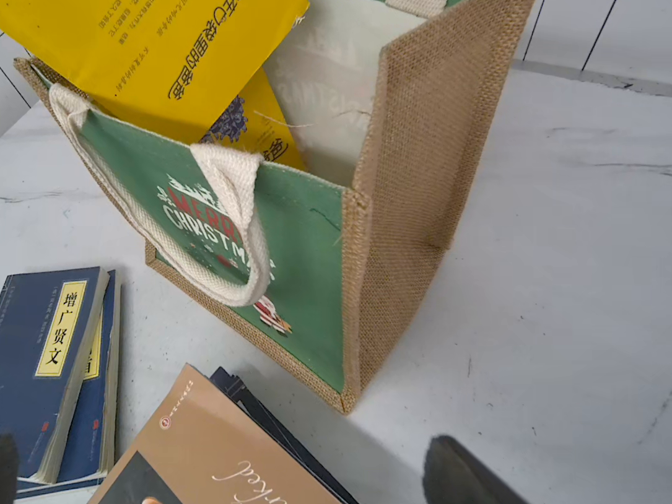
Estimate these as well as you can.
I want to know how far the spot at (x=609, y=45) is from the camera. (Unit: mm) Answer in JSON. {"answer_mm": 497}
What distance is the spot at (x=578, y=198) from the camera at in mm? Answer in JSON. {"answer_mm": 451}
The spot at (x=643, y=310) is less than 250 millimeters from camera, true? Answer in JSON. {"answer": false}
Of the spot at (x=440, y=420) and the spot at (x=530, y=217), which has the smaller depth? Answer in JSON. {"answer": "spot at (x=440, y=420)"}
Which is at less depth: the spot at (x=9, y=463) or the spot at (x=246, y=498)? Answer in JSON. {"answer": "spot at (x=9, y=463)"}
